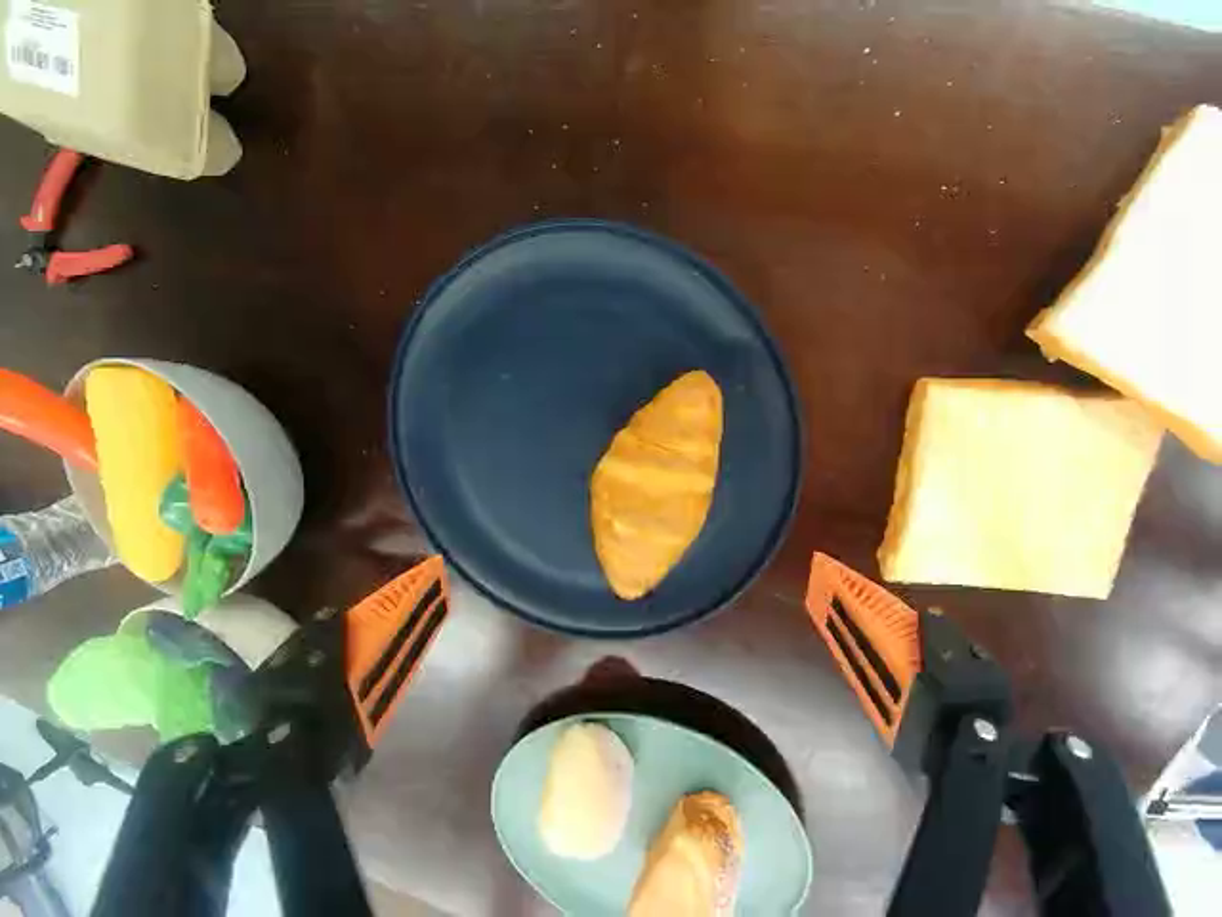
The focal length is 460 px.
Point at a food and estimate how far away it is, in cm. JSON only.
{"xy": [652, 488], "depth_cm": 24.3}
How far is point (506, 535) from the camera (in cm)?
31.5
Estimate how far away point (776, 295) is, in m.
0.24
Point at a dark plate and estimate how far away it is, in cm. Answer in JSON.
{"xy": [531, 352], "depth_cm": 27.5}
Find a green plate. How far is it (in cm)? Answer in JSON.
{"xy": [680, 763], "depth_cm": 34.3}
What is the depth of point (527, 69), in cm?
23.4
